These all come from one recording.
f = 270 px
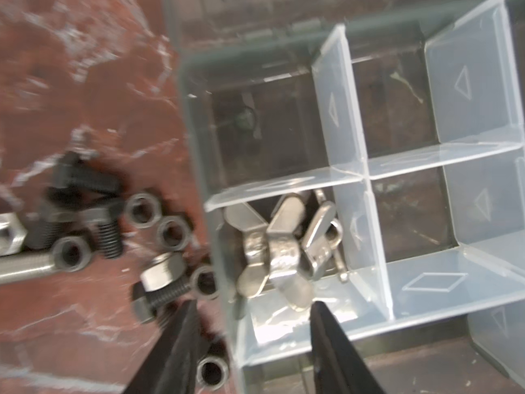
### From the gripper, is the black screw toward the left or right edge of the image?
left

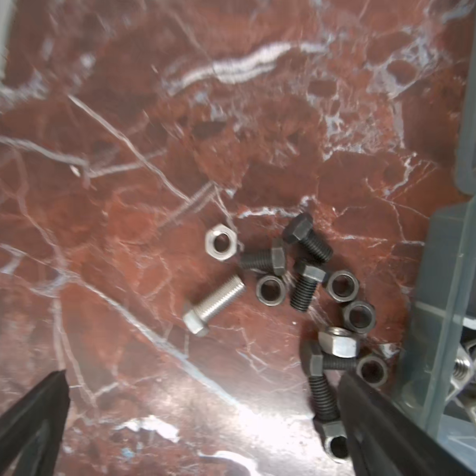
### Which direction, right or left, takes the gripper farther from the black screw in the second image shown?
left

